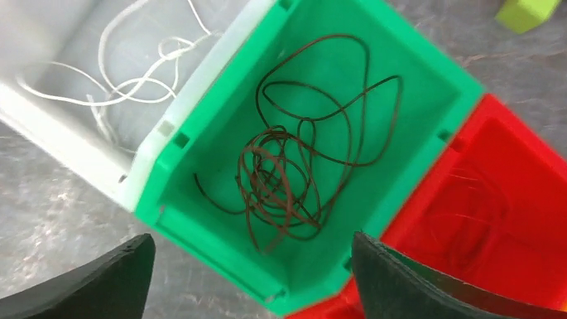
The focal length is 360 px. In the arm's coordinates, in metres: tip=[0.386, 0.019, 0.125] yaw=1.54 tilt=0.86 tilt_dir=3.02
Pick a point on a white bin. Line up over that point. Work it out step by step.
White bin: pixel (14, 35)
Spot straight below the gripper: (236, 218)
Error right in the image ≈ -0.128 m
Error up in the image ≈ 0.109 m
Image right, in the arm's axes = (cos(yaw), sin(yaw)) = (cos(1.54), sin(1.54)) = (0.031, 1.000)
Image up, in the arm's axes = (-sin(yaw), cos(yaw)) = (-1.000, 0.031)
Move = error right · image right + error up · image up = -0.128 · (0.031, 1.000) + 0.109 · (-1.000, 0.031) = (-0.113, -0.125) m
New position = tip + move = (0.386, 0.019) + (-0.113, -0.125) = (0.273, -0.106) m
Length of the move = √((-0.113)² + (-0.125)²) = 0.169 m
Already lined up (within 0.02 m)? 0.169 ≥ 0.02, so no
